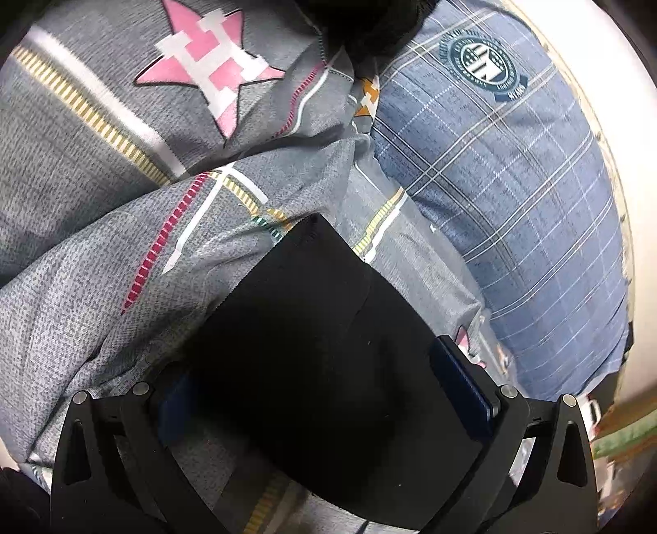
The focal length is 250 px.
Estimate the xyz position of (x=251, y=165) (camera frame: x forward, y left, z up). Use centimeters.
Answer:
(13.5, 4.3, 6.2)

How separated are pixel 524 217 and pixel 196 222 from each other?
0.439 meters

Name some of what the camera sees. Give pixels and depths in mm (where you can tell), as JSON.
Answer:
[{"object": "blue checked pillow", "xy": [513, 197], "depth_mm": 307}, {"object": "grey patterned bedspread", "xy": [74, 255]}, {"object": "black pants", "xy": [311, 321]}]

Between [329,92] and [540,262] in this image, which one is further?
[540,262]

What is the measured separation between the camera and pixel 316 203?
0.169m

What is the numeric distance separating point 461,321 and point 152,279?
25.4cm

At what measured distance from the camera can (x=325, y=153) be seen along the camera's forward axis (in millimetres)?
197

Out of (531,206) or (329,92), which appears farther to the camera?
(531,206)

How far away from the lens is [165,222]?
0.092 m

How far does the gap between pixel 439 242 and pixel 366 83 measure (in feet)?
0.805

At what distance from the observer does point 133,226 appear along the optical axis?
0.260ft

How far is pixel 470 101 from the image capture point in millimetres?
268

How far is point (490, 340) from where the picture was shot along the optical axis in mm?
327

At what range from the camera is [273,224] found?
0.140 metres

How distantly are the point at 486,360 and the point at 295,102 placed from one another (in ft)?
1.187

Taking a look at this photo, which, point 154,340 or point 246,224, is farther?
point 246,224

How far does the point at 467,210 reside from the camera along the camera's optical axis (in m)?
0.337

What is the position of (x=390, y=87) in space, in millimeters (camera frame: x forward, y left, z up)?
(289, -93, 266)
